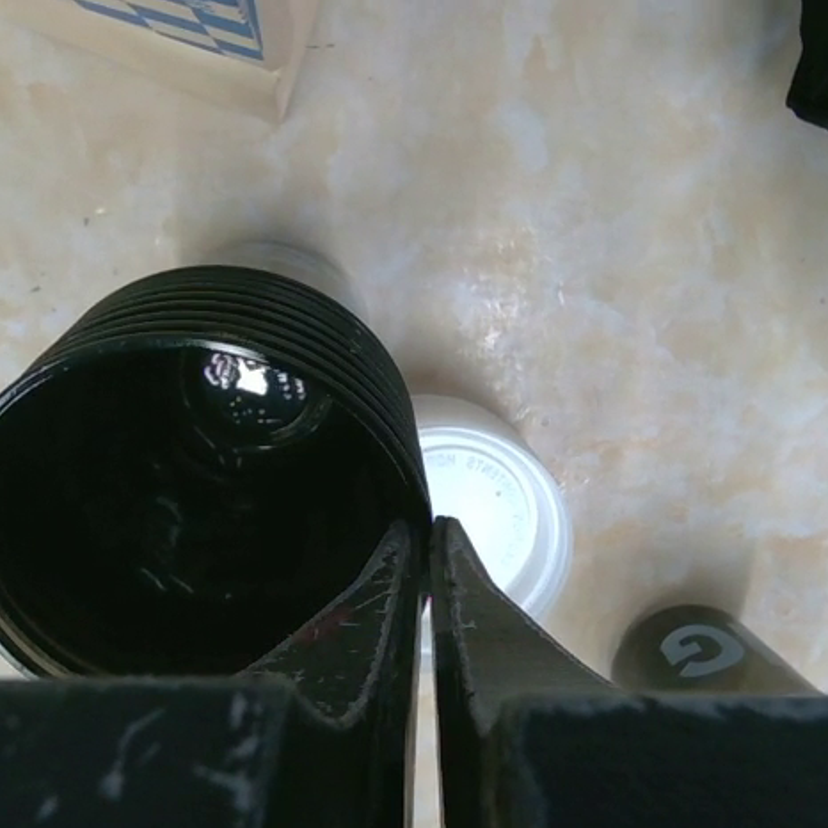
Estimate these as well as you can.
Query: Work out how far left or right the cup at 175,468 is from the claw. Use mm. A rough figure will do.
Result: left by 65 mm
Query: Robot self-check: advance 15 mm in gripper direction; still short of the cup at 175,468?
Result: yep
